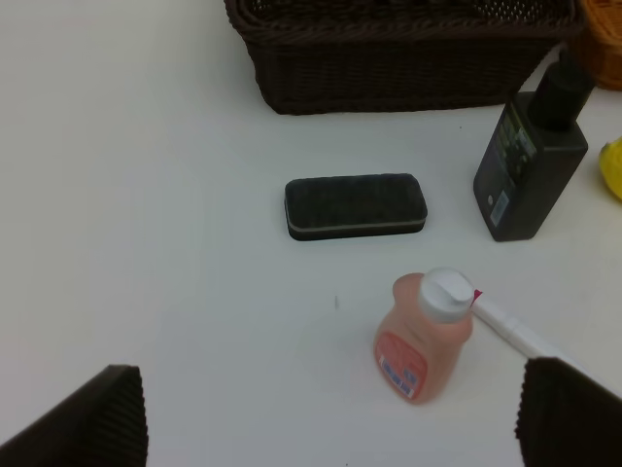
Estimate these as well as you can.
Query: Does the TCP fall short of the dark brown basket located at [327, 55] after 80 cm along its heading? Yes or no?
Result: No.
Query: On which side, left or right, of the fingers is the pink bottle? Tell me briefly.
Result: Measured against the claw, the pink bottle lies right.
Query: in gripper-cam coordinates, is the dark brown basket an up move or a down move? Answer in a sentence.
Result: For pointing at the dark brown basket, the required shift in the wrist image is up.
Query: Advance the TCP 10 cm along its approach direction: would it remain short of the pink bottle? Yes or no?
Result: Yes.
